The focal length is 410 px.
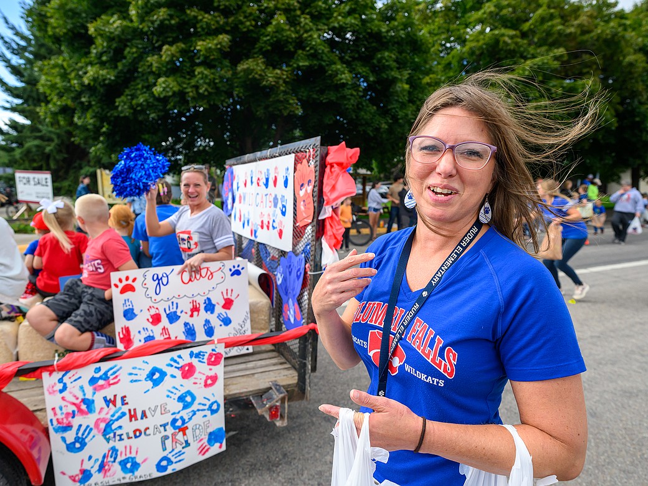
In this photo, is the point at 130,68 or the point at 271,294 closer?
the point at 271,294

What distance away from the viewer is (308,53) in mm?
11891

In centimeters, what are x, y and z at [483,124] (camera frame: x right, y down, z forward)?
(46, -34, 120)

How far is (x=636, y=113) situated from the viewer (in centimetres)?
1780

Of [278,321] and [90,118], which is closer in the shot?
[278,321]

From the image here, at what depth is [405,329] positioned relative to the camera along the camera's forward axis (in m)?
1.17

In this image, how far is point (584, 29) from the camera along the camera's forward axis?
1571 cm

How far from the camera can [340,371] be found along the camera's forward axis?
4.11m

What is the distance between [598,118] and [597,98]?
12cm

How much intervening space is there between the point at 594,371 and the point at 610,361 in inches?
14.8

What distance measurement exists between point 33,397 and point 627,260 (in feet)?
38.0

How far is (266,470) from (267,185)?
2.24m

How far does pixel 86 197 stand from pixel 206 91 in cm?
865

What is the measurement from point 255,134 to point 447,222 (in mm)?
14669

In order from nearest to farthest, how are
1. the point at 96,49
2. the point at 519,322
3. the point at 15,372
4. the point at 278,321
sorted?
the point at 519,322 → the point at 15,372 → the point at 278,321 → the point at 96,49

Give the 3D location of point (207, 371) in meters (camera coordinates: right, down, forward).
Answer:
(-0.73, 0.80, 2.55)

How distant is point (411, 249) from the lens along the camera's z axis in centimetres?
138

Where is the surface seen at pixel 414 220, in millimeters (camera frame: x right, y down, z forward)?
(658, -166, 3004)

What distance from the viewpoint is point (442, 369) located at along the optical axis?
108 cm

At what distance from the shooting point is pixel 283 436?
10.2 ft

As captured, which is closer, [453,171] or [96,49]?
[453,171]

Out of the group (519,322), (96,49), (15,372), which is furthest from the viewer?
(96,49)

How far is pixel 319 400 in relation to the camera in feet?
12.0
